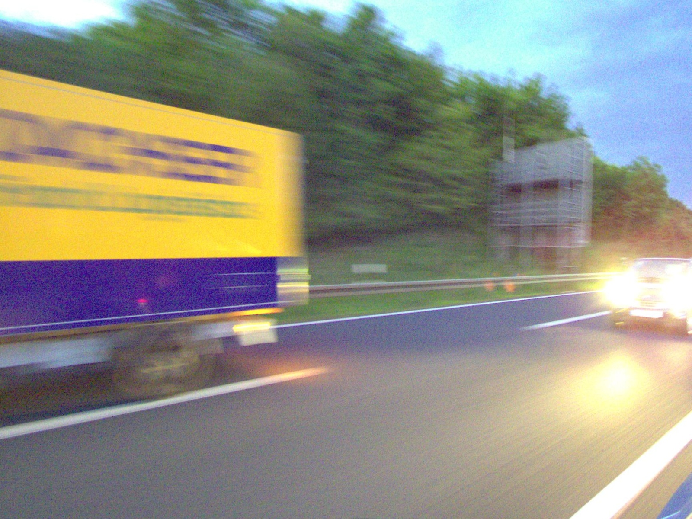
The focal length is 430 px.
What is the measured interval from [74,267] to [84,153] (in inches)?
40.2

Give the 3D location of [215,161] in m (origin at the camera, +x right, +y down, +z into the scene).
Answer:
(-1.45, -1.05, 4.83)

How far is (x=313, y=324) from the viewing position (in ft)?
30.9

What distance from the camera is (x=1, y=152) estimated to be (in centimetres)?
369

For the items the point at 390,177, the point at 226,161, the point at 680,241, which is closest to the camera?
the point at 226,161

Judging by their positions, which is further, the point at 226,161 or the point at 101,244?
the point at 226,161

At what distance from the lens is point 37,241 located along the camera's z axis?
385 centimetres

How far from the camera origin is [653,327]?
8.73 m

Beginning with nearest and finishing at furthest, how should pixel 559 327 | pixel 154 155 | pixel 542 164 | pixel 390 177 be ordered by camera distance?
pixel 154 155, pixel 559 327, pixel 390 177, pixel 542 164

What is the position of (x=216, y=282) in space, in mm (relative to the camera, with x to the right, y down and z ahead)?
(-1420, 245, 4829)

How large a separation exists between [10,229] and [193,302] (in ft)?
5.48

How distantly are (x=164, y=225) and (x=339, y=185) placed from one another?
15579mm

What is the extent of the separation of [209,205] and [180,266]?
711mm

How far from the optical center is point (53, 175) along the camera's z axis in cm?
392

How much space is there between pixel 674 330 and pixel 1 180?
35.8 feet

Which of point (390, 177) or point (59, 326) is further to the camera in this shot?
point (390, 177)

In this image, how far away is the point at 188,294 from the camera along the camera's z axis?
15.3 ft

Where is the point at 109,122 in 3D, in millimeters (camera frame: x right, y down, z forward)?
(-2253, -1259, 4193)

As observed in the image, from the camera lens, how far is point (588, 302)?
13.8 meters

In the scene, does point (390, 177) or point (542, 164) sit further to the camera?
point (542, 164)

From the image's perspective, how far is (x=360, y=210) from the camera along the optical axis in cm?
1862

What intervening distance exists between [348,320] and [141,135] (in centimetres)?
656

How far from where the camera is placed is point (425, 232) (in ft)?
77.4
